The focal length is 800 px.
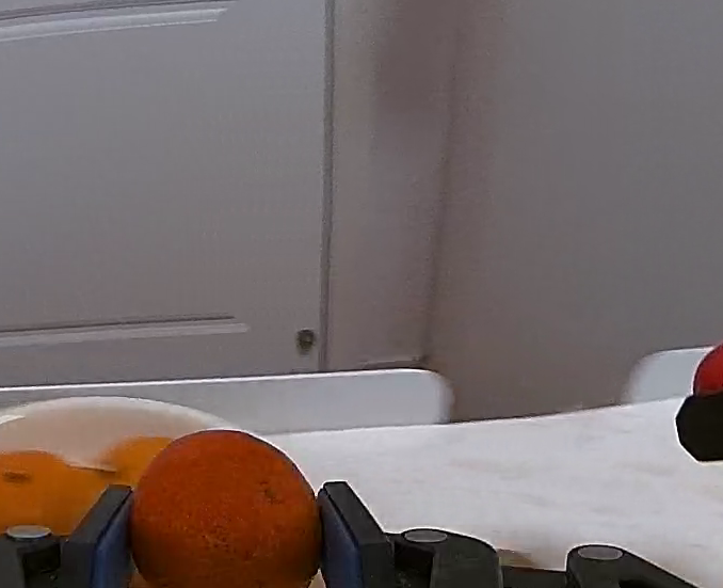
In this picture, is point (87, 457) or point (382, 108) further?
point (382, 108)

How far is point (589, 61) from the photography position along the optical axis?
2.554 feet

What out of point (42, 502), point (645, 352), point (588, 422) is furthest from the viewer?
point (645, 352)

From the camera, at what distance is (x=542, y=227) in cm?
95.3

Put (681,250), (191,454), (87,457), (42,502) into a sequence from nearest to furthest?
1. (191,454)
2. (42,502)
3. (87,457)
4. (681,250)

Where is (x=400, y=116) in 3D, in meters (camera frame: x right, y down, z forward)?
(0.066, -0.279, 1.242)

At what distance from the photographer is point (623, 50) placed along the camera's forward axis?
70.7 centimetres

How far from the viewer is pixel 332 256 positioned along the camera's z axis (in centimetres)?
136.1

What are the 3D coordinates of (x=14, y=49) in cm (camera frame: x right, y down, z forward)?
(-50.3, -37.0, 106.1)

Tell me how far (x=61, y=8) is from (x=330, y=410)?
3.028 ft

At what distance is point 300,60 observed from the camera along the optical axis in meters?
1.162

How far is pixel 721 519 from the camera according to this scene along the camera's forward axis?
1.143 feet

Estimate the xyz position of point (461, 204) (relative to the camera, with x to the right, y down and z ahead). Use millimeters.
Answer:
(160, -141, 1254)

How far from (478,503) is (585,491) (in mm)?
55

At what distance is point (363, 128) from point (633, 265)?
0.613 metres

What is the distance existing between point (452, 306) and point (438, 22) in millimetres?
465

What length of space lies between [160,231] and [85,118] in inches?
8.98

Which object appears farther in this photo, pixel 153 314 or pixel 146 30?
pixel 153 314

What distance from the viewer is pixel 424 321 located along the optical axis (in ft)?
4.851

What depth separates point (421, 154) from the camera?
1.287m

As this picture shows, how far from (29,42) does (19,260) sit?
38.4 cm

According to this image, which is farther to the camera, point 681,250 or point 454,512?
point 681,250

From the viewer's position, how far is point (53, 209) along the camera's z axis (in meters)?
1.213
